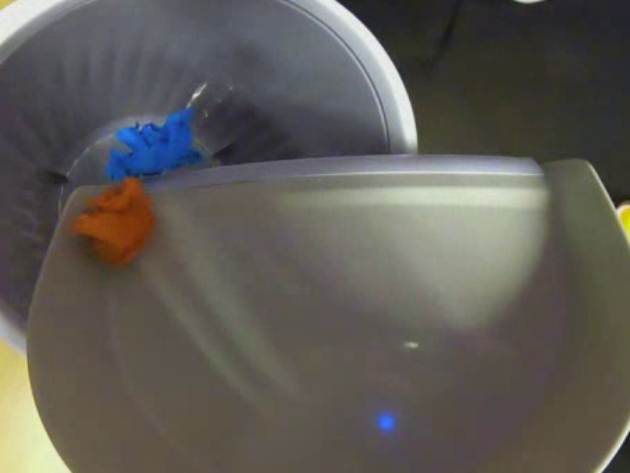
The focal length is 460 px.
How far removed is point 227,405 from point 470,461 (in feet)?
0.296

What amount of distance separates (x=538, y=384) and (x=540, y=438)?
26 mm

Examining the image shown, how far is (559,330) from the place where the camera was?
0.145m

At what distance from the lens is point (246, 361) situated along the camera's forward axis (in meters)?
0.158

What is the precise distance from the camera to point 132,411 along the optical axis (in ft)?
0.442

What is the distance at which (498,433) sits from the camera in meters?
0.130

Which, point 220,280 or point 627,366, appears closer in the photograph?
point 627,366

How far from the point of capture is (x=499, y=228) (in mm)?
160

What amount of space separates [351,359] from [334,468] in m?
0.046

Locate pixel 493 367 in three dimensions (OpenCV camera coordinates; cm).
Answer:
(6.6, 5.3, 14.8)

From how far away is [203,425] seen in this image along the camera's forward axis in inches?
5.55

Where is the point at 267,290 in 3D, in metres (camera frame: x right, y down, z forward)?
(-0.018, 0.023, 0.167)

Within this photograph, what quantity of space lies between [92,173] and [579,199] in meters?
0.255

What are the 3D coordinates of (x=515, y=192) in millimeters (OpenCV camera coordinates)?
(77, -22, 161)

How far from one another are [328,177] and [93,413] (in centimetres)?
12.5

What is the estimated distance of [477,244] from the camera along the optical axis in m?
0.161

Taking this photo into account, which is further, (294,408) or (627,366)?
(294,408)

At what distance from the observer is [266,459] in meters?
0.134

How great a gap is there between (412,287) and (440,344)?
0.087ft

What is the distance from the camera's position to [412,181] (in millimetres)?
164

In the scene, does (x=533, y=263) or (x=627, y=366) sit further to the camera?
(x=533, y=263)
